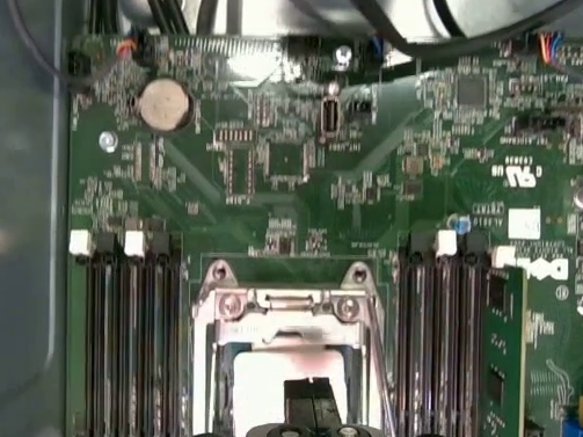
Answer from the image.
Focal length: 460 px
1. Along the viewing direction, how far away is the spot at pixel x=568, y=53?
The spot at pixel x=568, y=53 sits about 19 centimeters away.
2. Along the viewing direction, how far away is the silvery cpu cover seen at x=286, y=320?
The silvery cpu cover seen at x=286, y=320 sits about 18 centimeters away.
3. Along the viewing direction, how far away is the spot at pixel x=444, y=372?
The spot at pixel x=444, y=372 sits about 18 centimeters away.
4. Along the viewing direction, how far away is the spot at pixel x=365, y=223?
The spot at pixel x=365, y=223 sits about 19 centimeters away.
